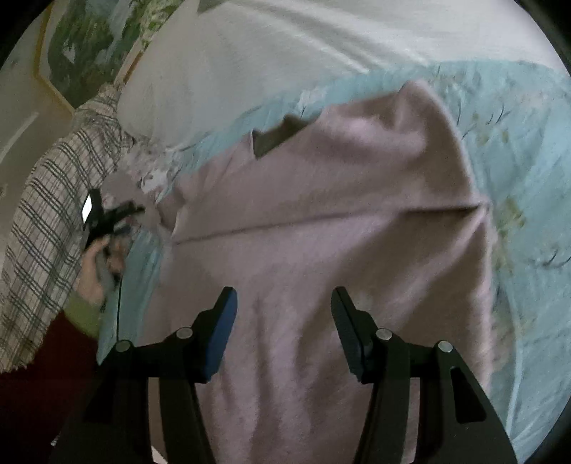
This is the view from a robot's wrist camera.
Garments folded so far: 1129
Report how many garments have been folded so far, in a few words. 1129 garments
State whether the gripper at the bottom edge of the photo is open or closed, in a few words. It is open
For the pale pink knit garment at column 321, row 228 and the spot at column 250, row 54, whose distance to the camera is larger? spot at column 250, row 54
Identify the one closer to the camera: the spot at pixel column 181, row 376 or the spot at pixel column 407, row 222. spot at pixel column 181, row 376
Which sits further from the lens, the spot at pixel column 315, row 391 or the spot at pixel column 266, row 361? spot at pixel column 266, row 361
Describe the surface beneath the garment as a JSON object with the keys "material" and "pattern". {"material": "fabric", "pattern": "floral"}
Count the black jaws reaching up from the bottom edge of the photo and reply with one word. Two
